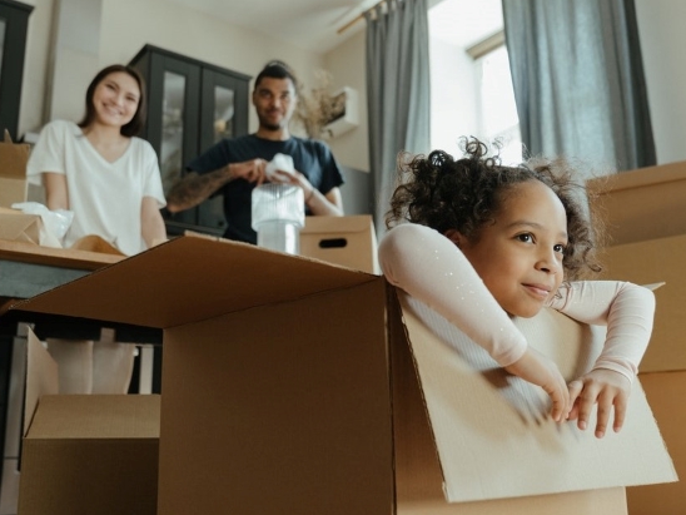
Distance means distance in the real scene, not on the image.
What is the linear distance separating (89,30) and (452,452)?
132 inches

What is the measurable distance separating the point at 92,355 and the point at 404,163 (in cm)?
115

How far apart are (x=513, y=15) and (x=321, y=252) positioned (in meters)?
1.68

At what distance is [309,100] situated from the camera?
156 inches

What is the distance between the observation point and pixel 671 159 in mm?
2471

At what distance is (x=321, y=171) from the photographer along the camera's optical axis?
101 inches

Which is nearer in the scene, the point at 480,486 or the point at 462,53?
the point at 480,486

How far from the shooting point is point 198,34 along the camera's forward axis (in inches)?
158

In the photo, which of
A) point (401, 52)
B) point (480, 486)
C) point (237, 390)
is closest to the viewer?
point (480, 486)

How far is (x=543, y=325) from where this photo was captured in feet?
2.75

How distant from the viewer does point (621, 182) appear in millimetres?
1882

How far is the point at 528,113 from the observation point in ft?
9.40

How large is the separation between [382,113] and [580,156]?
129cm

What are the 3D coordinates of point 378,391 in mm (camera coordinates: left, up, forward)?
(-29, -111, 623)

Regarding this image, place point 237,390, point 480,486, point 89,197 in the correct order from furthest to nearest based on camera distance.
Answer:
point 89,197
point 237,390
point 480,486

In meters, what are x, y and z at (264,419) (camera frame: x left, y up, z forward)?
(0.08, -0.16, 0.72)

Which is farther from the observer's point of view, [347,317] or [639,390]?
[639,390]

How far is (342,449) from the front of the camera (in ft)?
2.10

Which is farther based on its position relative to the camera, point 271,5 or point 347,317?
point 271,5

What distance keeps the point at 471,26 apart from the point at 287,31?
1.12 m

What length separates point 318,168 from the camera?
2.56m

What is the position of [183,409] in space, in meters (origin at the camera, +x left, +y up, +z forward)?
(0.18, -0.17, 0.85)

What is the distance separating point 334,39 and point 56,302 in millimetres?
3878
